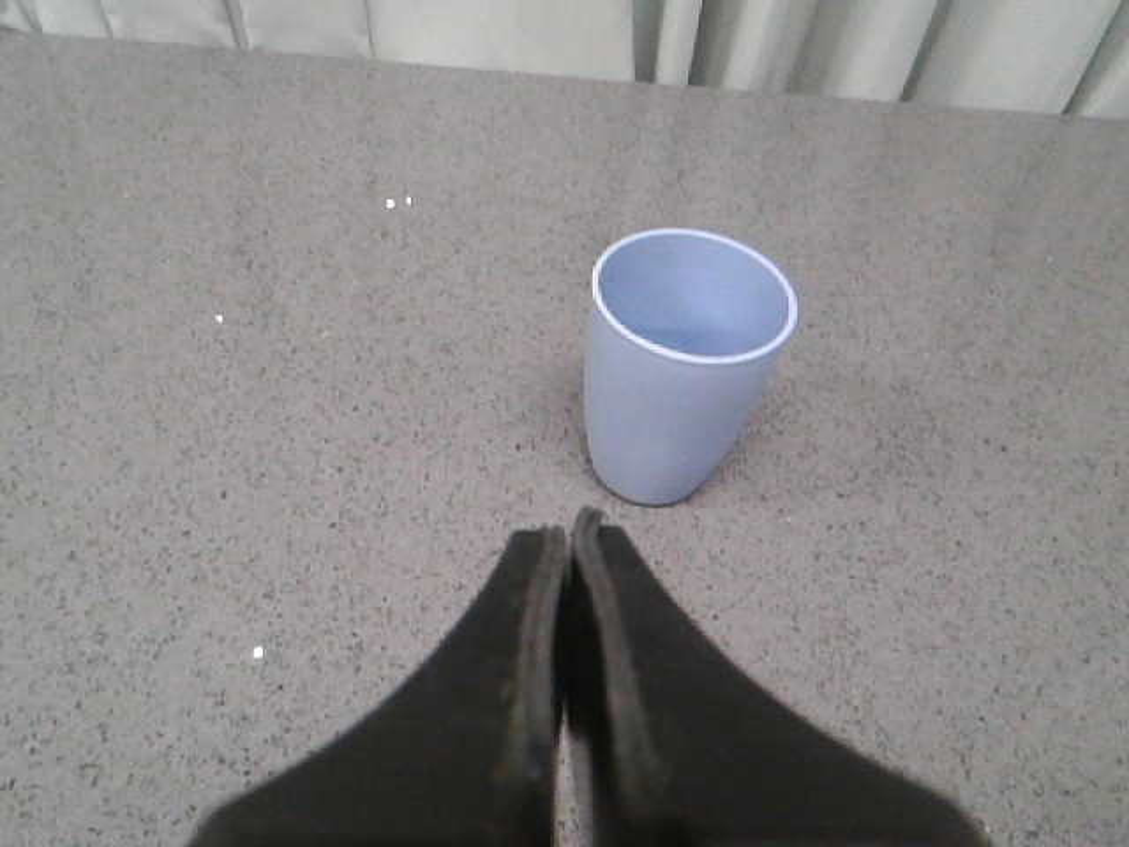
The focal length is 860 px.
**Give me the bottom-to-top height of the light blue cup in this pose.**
105 mm

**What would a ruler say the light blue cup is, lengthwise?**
116 mm

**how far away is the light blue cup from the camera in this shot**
385 mm

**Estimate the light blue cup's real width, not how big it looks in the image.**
70 mm

